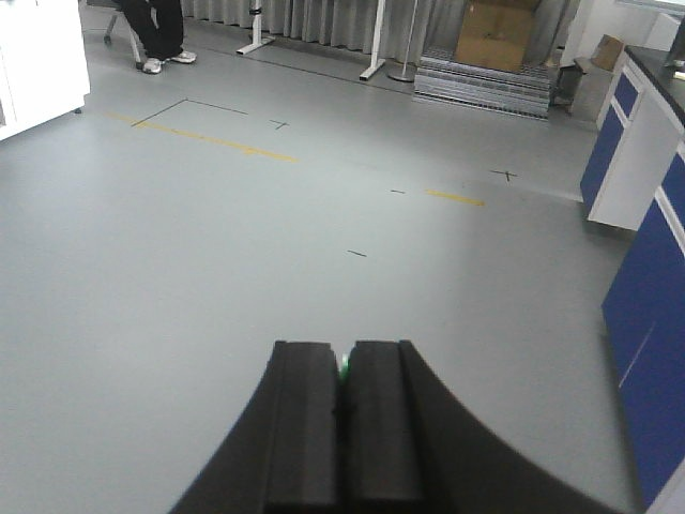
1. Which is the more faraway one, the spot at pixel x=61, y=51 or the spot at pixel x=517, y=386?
spot at pixel x=61, y=51
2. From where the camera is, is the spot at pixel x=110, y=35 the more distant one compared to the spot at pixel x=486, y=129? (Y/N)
Y
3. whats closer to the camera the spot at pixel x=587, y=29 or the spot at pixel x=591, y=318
spot at pixel x=591, y=318
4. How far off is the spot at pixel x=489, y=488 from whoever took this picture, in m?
0.07
